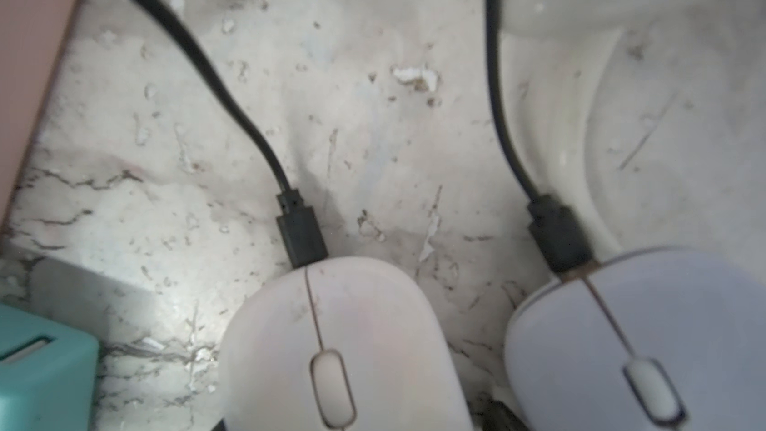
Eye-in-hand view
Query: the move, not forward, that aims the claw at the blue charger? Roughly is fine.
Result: Roughly 8 cm to the left and 3 cm up.
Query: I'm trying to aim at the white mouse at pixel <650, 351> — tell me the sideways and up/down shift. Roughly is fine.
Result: 6 cm to the right and 4 cm up to line up with the white mouse at pixel <650, 351>.
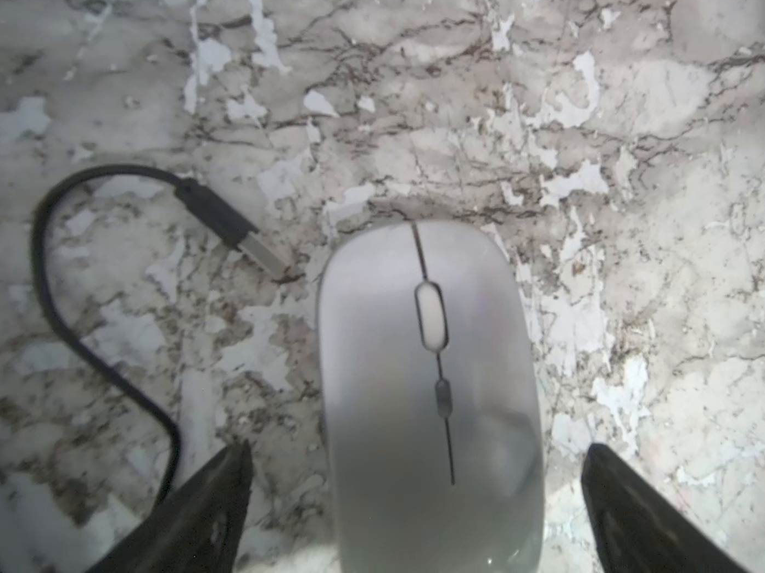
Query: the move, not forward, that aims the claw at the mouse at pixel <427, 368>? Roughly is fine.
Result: Roughly 0 cm to the right and 2 cm up.
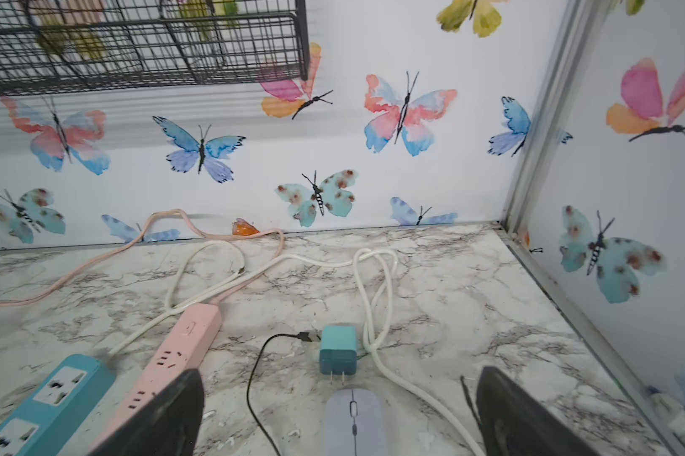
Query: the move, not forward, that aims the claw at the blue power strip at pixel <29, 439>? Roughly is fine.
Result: Roughly 27 cm to the left and 18 cm down.
